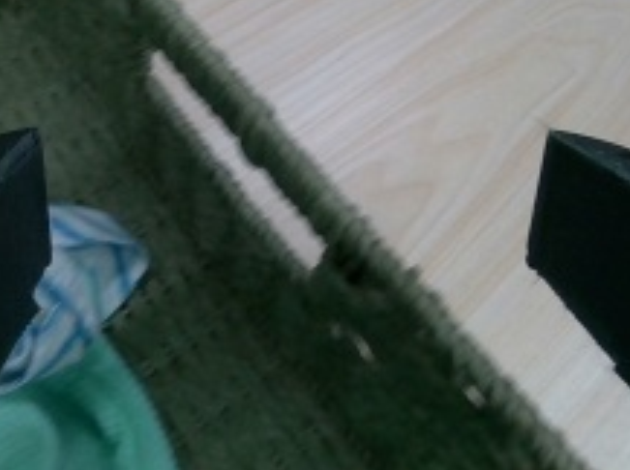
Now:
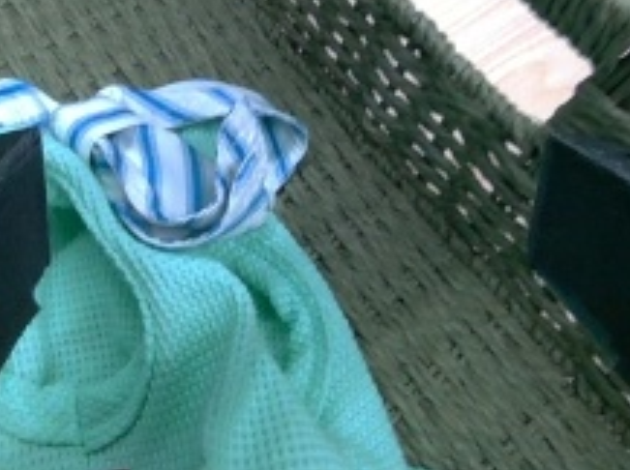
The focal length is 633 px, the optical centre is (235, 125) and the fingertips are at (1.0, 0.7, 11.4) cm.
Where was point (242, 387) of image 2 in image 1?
out of view
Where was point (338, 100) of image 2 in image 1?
[180, 214]
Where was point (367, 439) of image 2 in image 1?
out of view
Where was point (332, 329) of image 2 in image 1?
[151, 450]
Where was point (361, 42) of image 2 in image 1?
[184, 173]
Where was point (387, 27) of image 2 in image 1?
[196, 169]
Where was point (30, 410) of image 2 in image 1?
out of view
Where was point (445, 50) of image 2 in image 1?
[238, 198]
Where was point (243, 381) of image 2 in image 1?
out of view
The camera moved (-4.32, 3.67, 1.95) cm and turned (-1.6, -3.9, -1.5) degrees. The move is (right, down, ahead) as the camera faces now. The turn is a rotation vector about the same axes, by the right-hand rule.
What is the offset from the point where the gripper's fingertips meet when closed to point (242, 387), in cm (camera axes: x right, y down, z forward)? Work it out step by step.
Same point in image 1: out of view, so can't triangulate
Depth by eye ≈ 14.7 cm
Right of the camera = (x − centre x) × depth / focal length = (242 − 235) × 14.7 / 633 = 0.2 cm
Down from the camera = (y − centre y) × depth / focal length = (387 − 125) × 14.7 / 633 = 6.1 cm
Offset = (right, down, depth) − fingertips = (0.2, 6.1, 14.7) − (1.0, 0.7, 11.4) = (-0.8, 5.4, 3.3) cm
Between the fingers? no
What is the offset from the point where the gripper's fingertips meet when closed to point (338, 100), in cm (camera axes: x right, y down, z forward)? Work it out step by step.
Same point in image 1: (180, 214)
Lens distortion: small
Without the rotation = (180, 214) rotated by (1.6, 3.9, 1.5) degrees = (221, 195)
Disparity in x = 221 − 338 = -117 px
Pixels from centre = 221 − 235 = -14 px
Depth = (focal length × move right − pixels from centre × move ahead) / disparity = (633 × (-4.32) − (-14) × 1.95) / (-117) = (-2734.56 − (-27.3)) / (-117) = -2707.26 / (-117) = 23.1 cm
Right of the camera = (x − centre x) × depth / focal length = (338 − 235) × 23.1 / 633 = 3.8 cm
Down from the camera = (y − centre y) × depth / focal length = (100 − 125) × 23.1 / 633 = -0.9 cm
Offset = (right, down, depth) − fingertips = (3.8, -0.9, 23.1) − (1.0, 0.7, 11.4) = (2.8, -1.6, 11.7) cm
Between the fingers? no
